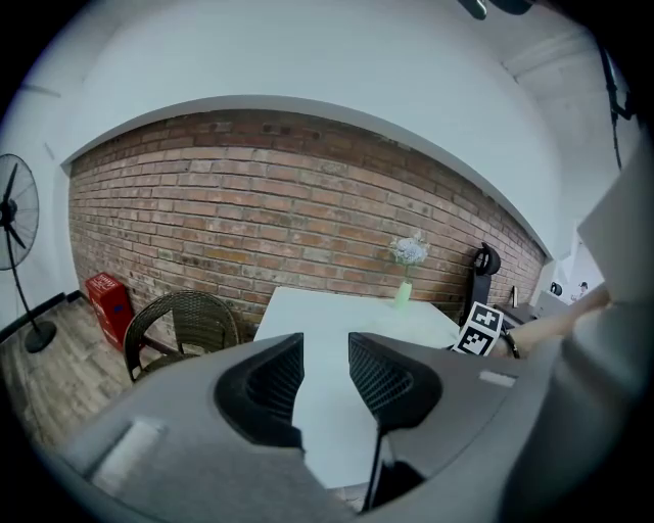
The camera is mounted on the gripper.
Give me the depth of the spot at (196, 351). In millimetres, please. 532 millimetres
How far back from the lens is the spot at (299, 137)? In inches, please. 19.7 inches
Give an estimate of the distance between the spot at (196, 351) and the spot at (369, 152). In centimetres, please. 117.7 centimetres
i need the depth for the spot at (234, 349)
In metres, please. 0.064 metres
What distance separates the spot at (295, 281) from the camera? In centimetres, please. 65.2 centimetres
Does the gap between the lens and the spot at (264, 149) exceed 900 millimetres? no
